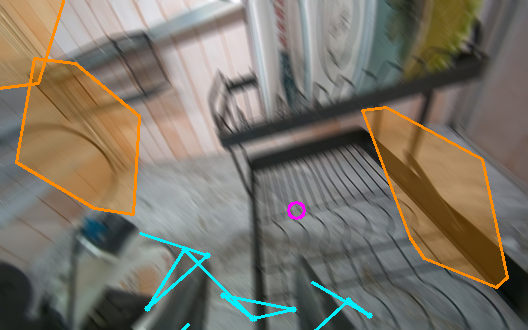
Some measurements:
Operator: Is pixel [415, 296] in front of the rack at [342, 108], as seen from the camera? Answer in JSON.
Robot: {"value": false}
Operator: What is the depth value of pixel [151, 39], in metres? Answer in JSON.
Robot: {"value_m": 0.492}
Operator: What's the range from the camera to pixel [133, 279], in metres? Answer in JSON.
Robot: {"value_m": 0.388}
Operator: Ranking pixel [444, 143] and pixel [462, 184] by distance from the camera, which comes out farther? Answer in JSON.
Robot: {"value": "pixel [444, 143]"}
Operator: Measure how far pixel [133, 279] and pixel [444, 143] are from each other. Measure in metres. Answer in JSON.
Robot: {"value_m": 0.734}
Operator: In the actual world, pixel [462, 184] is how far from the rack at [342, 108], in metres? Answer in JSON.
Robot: {"value_m": 0.341}
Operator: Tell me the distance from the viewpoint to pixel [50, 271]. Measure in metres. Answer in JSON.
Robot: {"value_m": 0.474}
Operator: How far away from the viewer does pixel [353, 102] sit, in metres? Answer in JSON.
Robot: {"value_m": 0.178}
